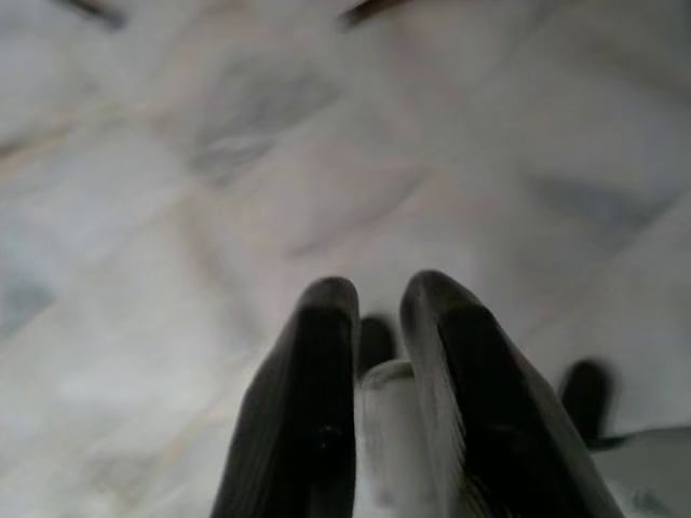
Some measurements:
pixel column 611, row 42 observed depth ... 77.4 centimeters
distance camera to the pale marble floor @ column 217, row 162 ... 70.5 centimeters
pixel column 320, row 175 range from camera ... 69.0 centimeters
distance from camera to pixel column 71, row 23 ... 76.1 centimeters
